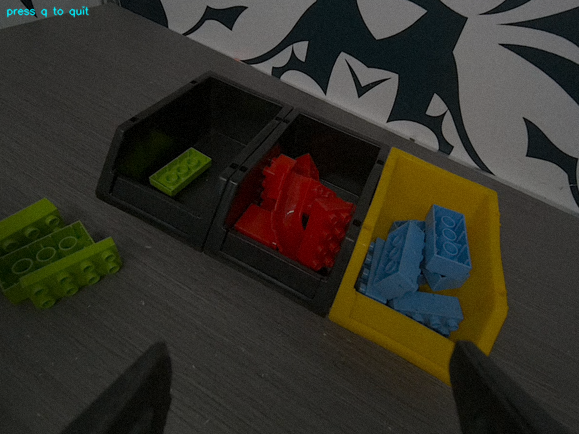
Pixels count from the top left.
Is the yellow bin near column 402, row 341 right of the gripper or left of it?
right
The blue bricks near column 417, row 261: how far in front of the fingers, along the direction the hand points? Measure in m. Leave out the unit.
0.152
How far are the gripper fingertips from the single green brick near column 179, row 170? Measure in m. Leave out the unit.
0.321
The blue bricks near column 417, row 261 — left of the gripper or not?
No
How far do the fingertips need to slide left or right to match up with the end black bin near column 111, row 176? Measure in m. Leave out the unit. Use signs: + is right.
-0.200
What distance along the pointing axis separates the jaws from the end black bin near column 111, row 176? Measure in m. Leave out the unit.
0.209
